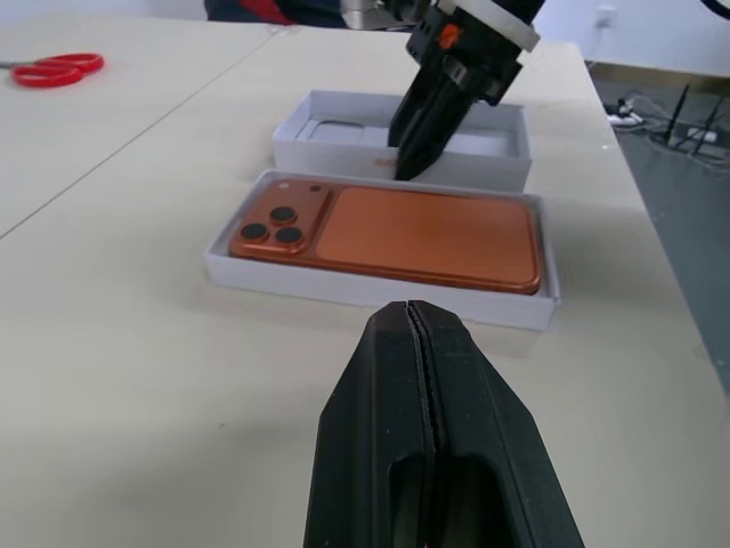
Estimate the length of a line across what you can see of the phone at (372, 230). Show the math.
Physical span: about 15.4 cm
Edges: (243, 217), (537, 248)
Span in the image = sqrt((537 - 243)^2 + (248 - 217)^2) = 296 px
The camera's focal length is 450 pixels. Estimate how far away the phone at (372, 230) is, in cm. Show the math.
Depth = focal length * physical span / span in the image = 450 * 15.4 / 296 = 23.4 cm
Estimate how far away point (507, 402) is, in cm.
6.6
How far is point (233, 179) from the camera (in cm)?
32.4
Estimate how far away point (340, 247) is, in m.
0.225
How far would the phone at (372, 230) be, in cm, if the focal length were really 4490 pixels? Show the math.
Depth = focal length * physical span / span in the image = 4490 * 15.4 / 296 = 233.6 cm
